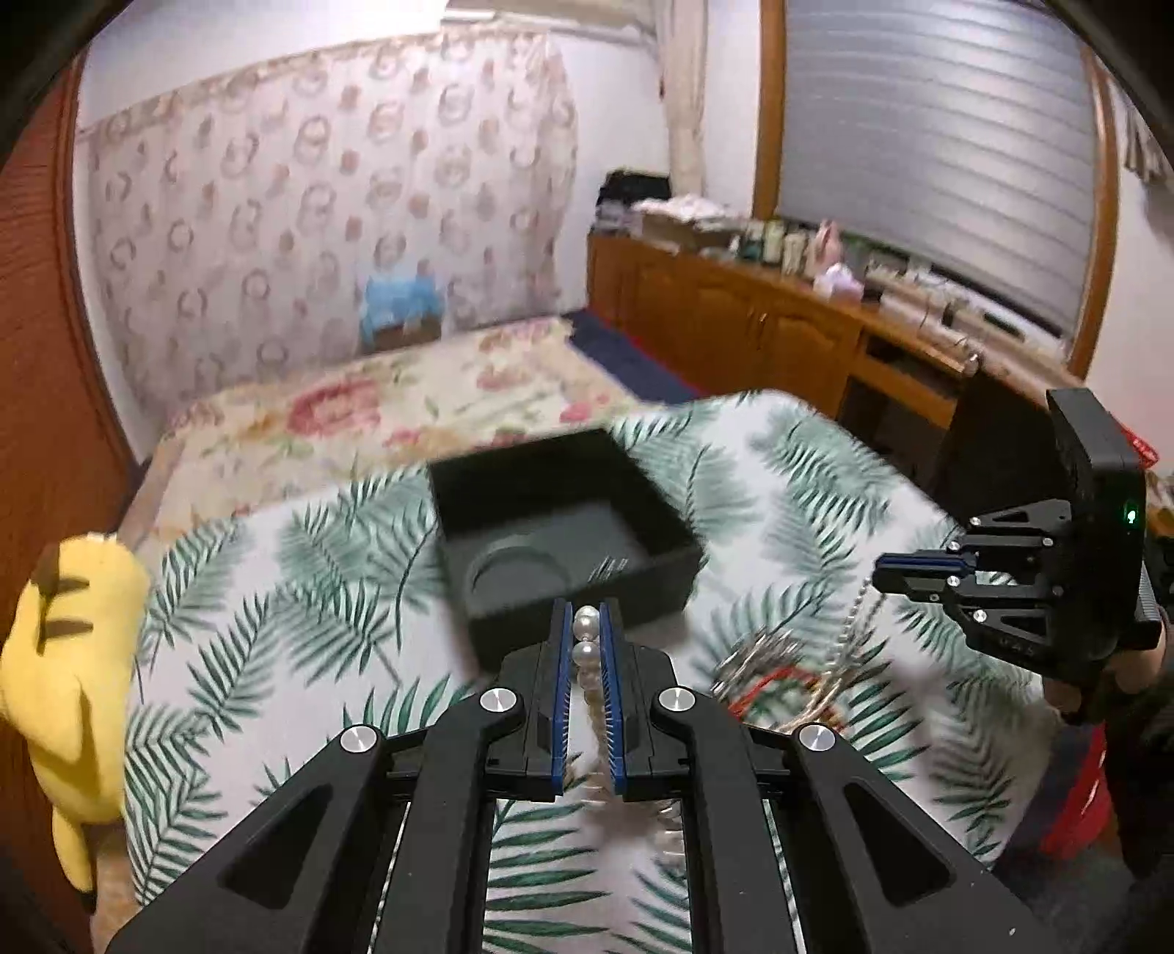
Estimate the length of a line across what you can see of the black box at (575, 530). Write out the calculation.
True size ≈ 14.6 cm
Edges: (445, 572), (667, 502)
Size in the image = √((667 - 445)² + (572 - 502)²) = 233 px
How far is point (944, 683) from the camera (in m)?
0.210
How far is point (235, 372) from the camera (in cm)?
151.3
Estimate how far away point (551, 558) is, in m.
0.292
